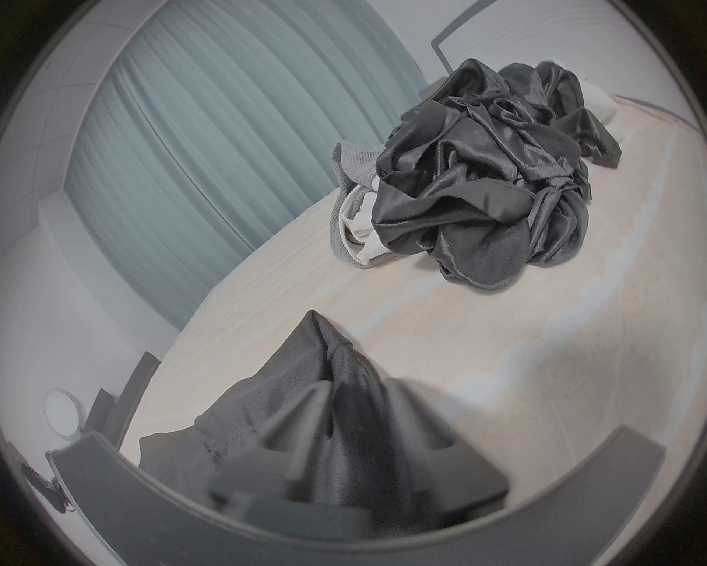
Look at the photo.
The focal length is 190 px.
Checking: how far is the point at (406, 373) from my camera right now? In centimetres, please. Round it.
Somewhere near 9 cm.
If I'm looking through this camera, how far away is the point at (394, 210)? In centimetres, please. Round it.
Around 9 cm.
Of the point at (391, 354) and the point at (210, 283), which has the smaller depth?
Pretty sure it's the point at (391, 354).
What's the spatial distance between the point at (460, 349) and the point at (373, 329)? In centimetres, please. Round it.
approx 6 cm
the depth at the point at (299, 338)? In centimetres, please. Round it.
It's roughly 17 cm from the lens.
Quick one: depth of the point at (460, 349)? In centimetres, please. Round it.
9 cm.
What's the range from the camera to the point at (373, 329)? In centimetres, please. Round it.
It's about 13 cm away.
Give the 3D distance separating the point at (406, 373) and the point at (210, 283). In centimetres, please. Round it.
It's about 196 cm.
